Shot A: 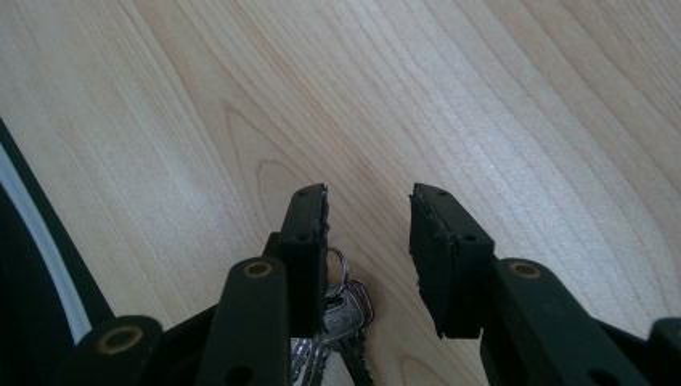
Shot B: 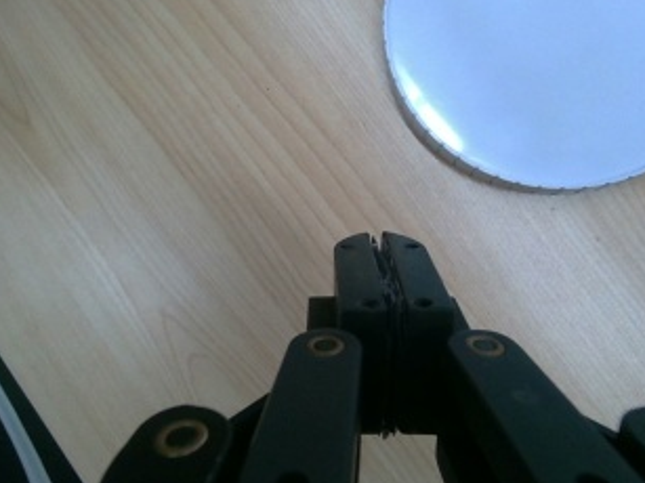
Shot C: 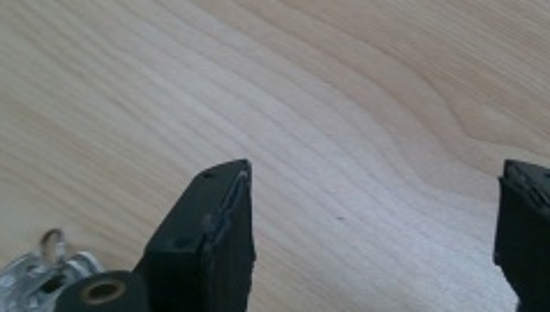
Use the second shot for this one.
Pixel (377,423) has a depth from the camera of 8.2 cm.
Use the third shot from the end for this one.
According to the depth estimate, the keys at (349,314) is 13.9 cm from the camera.
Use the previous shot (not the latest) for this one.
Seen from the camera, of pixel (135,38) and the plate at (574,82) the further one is pixel (135,38).
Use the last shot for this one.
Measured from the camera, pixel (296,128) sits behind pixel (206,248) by 11.9 cm.
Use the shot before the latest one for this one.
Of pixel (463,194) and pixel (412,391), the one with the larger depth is pixel (463,194).
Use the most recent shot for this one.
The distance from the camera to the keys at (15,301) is 18.1 cm.
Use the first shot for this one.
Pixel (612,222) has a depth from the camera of 12.9 cm.
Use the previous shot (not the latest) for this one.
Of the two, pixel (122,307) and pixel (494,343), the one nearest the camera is pixel (494,343).
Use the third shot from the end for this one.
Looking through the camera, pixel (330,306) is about 14.1 cm away.
